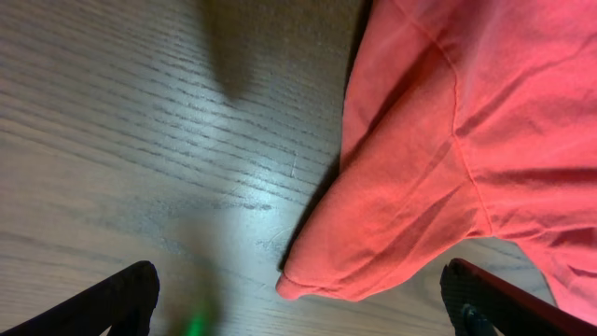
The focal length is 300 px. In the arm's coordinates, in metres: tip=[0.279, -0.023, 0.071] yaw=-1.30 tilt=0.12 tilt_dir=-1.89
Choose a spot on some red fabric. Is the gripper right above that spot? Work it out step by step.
Red fabric: pixel (469, 159)
Going straight down, the gripper lands at: (283, 152)
Error right in the image ~ 0.111 m
Error up in the image ~ -0.008 m
Image right, in the arm's axes = (cos(yaw), sin(yaw)) = (cos(-1.30), sin(-1.30)) = (0.267, -0.964)
Image up, in the arm's axes = (-sin(yaw), cos(yaw)) = (0.964, 0.267)
Move = error right * image right + error up * image up = 0.111 * (0.267, -0.964) + (-0.008) * (0.964, 0.267) = (0.022, -0.109) m
Goal = tip + move = (0.279, -0.023) + (0.022, -0.109) = (0.301, -0.132) m
Length of the move = sqrt(0.022**2 + (-0.109)**2) = 0.111 m
Lined up (within 0.02 m)? 0.111 >= 0.02, so no
